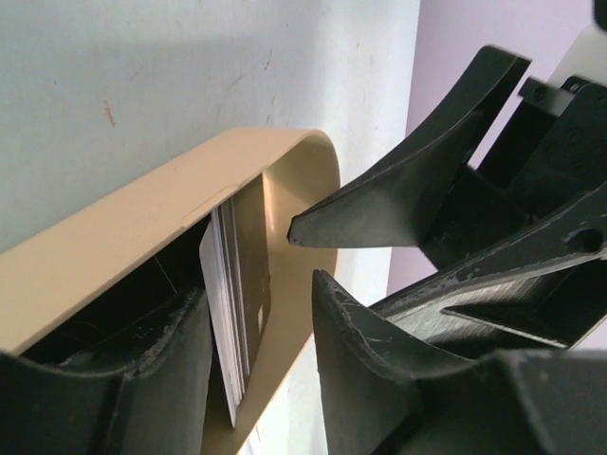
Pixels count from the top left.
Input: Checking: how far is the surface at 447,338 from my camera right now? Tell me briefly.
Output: The z-distance from the camera to the surface at 447,338 is 6.1 in.
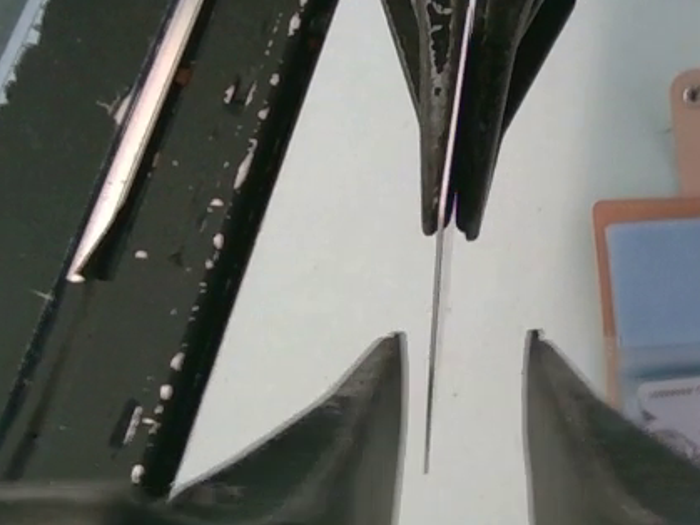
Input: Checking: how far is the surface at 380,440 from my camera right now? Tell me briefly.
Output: The z-distance from the camera to the surface at 380,440 is 4.4 in.
